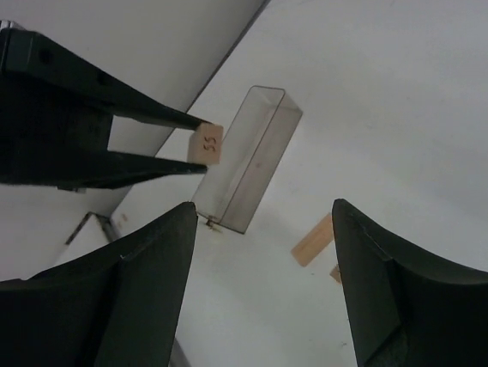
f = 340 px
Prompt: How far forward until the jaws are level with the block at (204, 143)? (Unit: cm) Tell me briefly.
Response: Around 6.8 centimeters to go.

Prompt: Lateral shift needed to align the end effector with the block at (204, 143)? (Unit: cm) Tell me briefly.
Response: 4.0 centimeters to the left, approximately.

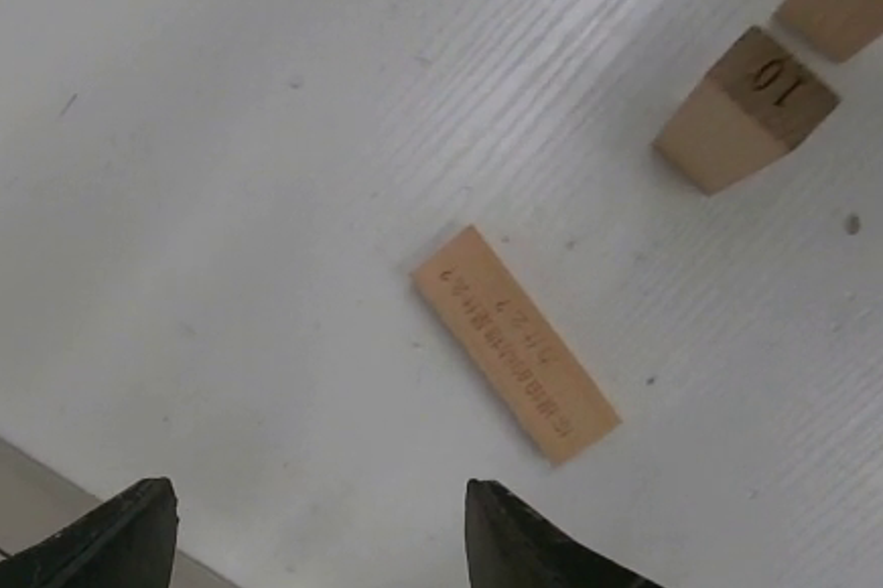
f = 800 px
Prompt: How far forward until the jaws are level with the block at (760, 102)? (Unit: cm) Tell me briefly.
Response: Around 6.9 centimeters to go.

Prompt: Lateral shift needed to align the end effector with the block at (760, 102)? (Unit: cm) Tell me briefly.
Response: 9.2 centimeters to the right, approximately.

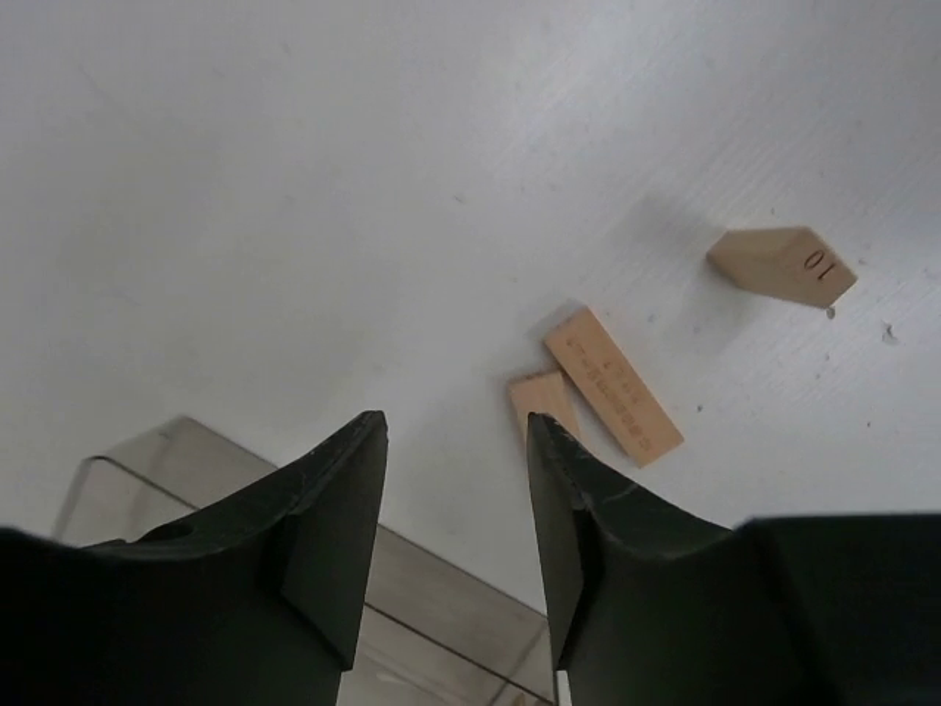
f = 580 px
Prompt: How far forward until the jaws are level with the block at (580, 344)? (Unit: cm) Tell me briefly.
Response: Around 8.4 centimeters to go.

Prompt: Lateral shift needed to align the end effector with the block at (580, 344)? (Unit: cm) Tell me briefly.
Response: 5.2 centimeters to the right, approximately.

